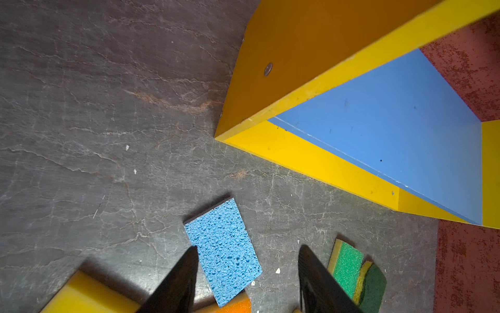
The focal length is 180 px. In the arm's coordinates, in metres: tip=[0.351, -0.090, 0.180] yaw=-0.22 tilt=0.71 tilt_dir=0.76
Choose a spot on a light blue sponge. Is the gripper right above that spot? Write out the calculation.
Light blue sponge: at (216, 232)
Where the gripper would land: (192, 206)
Gap right in the image ≈ 0.030 m
Gap up in the image ≈ -0.033 m
Image right, in the arm's axes = (cos(yaw), sin(yaw)) = (cos(-0.22), sin(-0.22)) = (0.976, -0.218)
Image up, in the arm's axes = (-sin(yaw), cos(yaw)) = (0.218, 0.976)
Move = gap right · image right + gap up · image up = 0.030 · (0.976, -0.218) + (-0.033) · (0.218, 0.976) = (0.022, -0.039) m
Goal = tip + move = (0.351, -0.090) + (0.022, -0.039) = (0.373, -0.129) m
Length of the move = √(0.022² + (-0.039)²) = 0.045 m
Lined up (within 0.02 m)? 0.045 ≥ 0.02, so no
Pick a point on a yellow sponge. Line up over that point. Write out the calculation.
Yellow sponge: at (84, 296)
Where the gripper would land: (192, 206)
Gap right in the image ≈ -0.105 m
Gap up in the image ≈ -0.067 m
Image right, in the arm's axes = (cos(yaw), sin(yaw)) = (cos(-0.22), sin(-0.22)) = (0.976, -0.218)
Image up, in the arm's axes = (-sin(yaw), cos(yaw)) = (0.218, 0.976)
Move = gap right · image right + gap up · image up = -0.105 · (0.976, -0.218) + (-0.067) · (0.218, 0.976) = (-0.117, -0.043) m
Goal = tip + move = (0.351, -0.090) + (-0.117, -0.043) = (0.234, -0.133) m
Length of the move = √((-0.117)² + (-0.043)²) = 0.125 m
Lined up already (within 0.02 m)? 0.125 ≥ 0.02, so no
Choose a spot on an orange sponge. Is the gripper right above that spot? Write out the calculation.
Orange sponge: at (240, 299)
Where the gripper would land: (192, 206)
Gap right in the image ≈ 0.070 m
Gap up in the image ≈ -0.128 m
Image right, in the arm's axes = (cos(yaw), sin(yaw)) = (cos(-0.22), sin(-0.22)) = (0.976, -0.218)
Image up, in the arm's axes = (-sin(yaw), cos(yaw)) = (0.218, 0.976)
Move = gap right · image right + gap up · image up = 0.070 · (0.976, -0.218) + (-0.128) · (0.218, 0.976) = (0.040, -0.140) m
Goal = tip + move = (0.351, -0.090) + (0.040, -0.140) = (0.391, -0.230) m
Length of the move = √(0.040² + (-0.140)²) = 0.146 m
Lined up (within 0.02 m)? 0.146 ≥ 0.02, so no
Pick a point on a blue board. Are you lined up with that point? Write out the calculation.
Blue board: at (393, 121)
Where the gripper would land: (192, 206)
Gap right in the image ≈ 0.217 m
Gap up in the image ≈ 0.104 m
Image right, in the arm's axes = (cos(yaw), sin(yaw)) = (cos(-0.22), sin(-0.22)) = (0.976, -0.218)
Image up, in the arm's axes = (-sin(yaw), cos(yaw)) = (0.218, 0.976)
Move = gap right · image right + gap up · image up = 0.217 · (0.976, -0.218) + 0.104 · (0.218, 0.976) = (0.234, 0.054) m
Goal = tip + move = (0.351, -0.090) + (0.234, 0.054) = (0.585, -0.036) m
Length of the move = √(0.234² + 0.054²) = 0.240 m
Lined up (within 0.02 m)? 0.240 ≥ 0.02, so no
